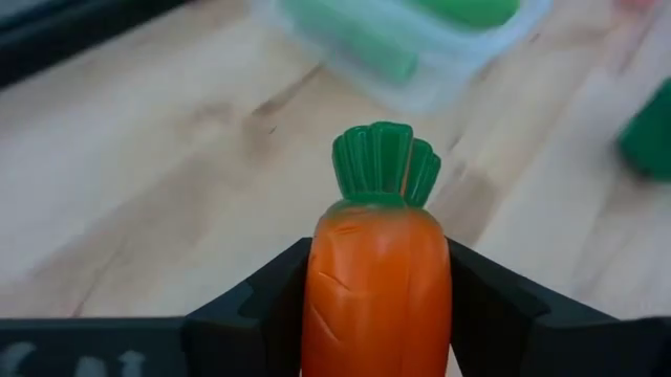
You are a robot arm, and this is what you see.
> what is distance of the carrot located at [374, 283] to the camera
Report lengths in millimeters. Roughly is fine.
72 millimeters
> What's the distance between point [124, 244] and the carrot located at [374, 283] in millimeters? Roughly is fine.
120 millimeters
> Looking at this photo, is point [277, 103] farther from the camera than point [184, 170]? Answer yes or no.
Yes
